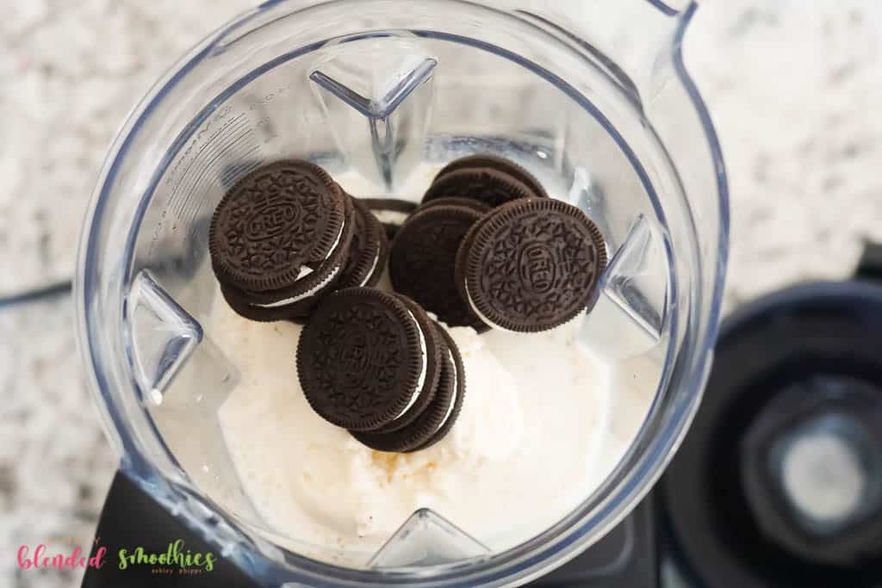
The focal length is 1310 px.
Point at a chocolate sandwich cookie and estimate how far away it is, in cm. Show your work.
Location: (533, 265)
Opposite edges: (464, 290), (601, 237)
Span in pixels = √((601 - 464)² + (290 - 237)²) = 147 px
Real span ≈ 4.5 cm
Distance = focal length · real span / span in pixels = 1310 · 4.5 / 147 = 40.1 cm
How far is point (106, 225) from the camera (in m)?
0.38
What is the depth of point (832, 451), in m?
0.48
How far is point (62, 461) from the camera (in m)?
0.48
